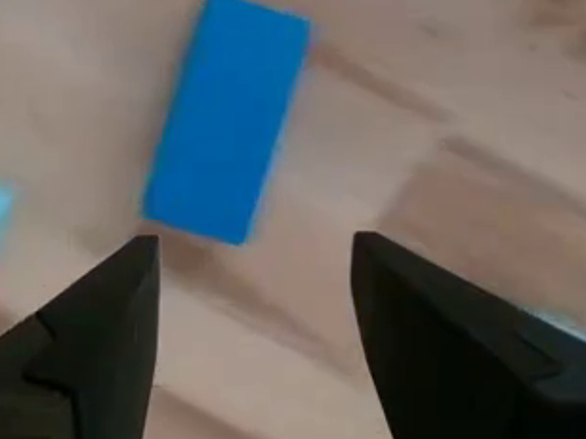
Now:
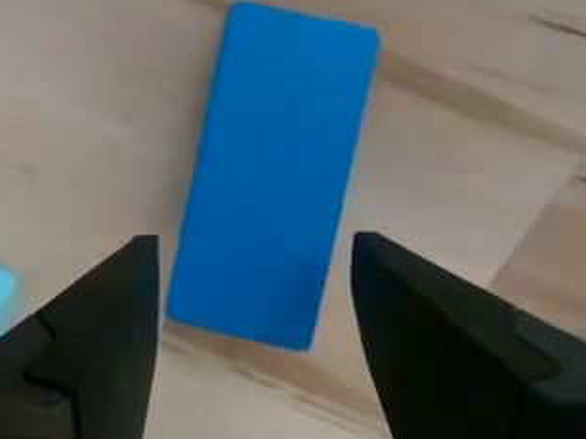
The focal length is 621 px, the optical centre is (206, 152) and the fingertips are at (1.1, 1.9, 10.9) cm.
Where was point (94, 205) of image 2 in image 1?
[83, 139]
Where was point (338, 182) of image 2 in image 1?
[272, 133]
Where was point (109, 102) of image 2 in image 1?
[104, 57]
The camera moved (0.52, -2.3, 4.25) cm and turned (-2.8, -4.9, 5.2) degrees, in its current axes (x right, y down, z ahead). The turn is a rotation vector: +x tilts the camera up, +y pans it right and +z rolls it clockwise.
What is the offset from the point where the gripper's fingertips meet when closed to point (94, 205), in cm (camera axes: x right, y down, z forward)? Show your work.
Match in image 1: (83, 139)
Lens distortion: small
Corrected for the turn = (83, 139) rotated by (2.8, 4.9, -5.2) degrees = (135, 118)
Shift in y = 118 − 205 = -87 px
Pixels from centre = 118 − 152 = -34 px
Depth = (focal length × move down − pixels from centre × move ahead) / shift = (621 × (-2.3) − (-34) × 4.25) / (-87) = (-1428.3 − (-144.5)) / (-87) = -1283.8 / (-87) = 14.8 cm
Right of the camera = (x − centre x) × depth / focal length = (94 − 206) × 14.8 / 621 = -2.7 cm
Down from the camera = (y − centre y) × depth / focal length = (205 − 152) × 14.8 / 621 = 1.3 cm
From the fingertips = (right, down, depth) − fingertips = (-2.7, 1.3, 14.8) − (1.1, 1.9, 10.9) = (-3.8, -0.6, 3.9) cm
If I closed now, would that point be between the fingertips? no
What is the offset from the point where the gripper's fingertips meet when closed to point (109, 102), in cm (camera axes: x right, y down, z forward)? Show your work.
Match in image 1: (104, 57)
Lens distortion: small
Corrected for the turn = (104, 57) rotated by (2.8, 4.9, -5.2) degrees = (148, 34)
Shift in y = 34 − 102 = -68 px
Pixels from centre = 34 − 152 = -118 px
Depth = (focal length × move down − pixels from centre × move ahead) / shift = (621 × (-2.3) − (-118) × 4.25) / (-68) = (-1428.3 − (-501.5)) / (-68) = -926.8 / (-68) = 13.6 cm
Right of the camera = (x − centre x) × depth / focal length = (109 − 206) × 13.6 / 621 = -2.1 cm
Down from the camera = (y − centre y) × depth / focal length = (102 − 152) × 13.6 / 621 = -1.1 cm
From the fingertips = (right, down, depth) − fingertips = (-2.1, -1.1, 13.6) − (1.1, 1.9, 10.9) = (-3.2, -3.0, 2.7) cm
If I closed now, would that point be between the fingertips? no
